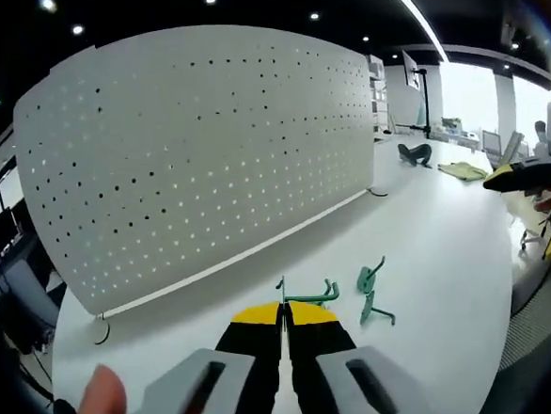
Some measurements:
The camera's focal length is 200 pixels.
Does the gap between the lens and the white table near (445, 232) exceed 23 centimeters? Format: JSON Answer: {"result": true}
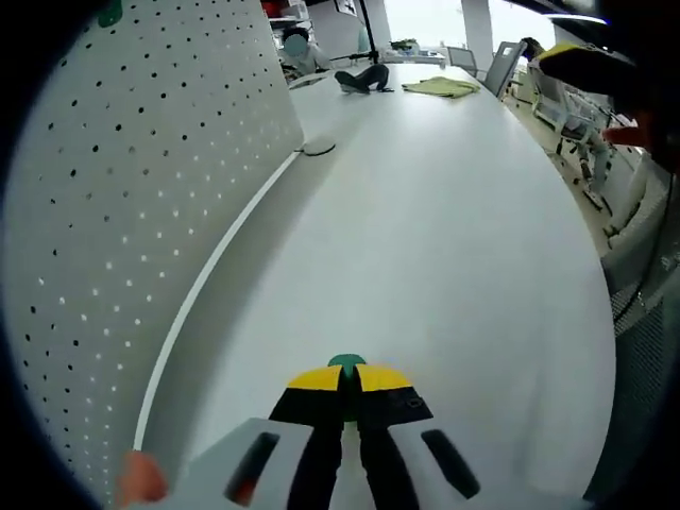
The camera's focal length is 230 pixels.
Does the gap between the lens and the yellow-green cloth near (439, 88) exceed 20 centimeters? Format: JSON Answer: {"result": true}
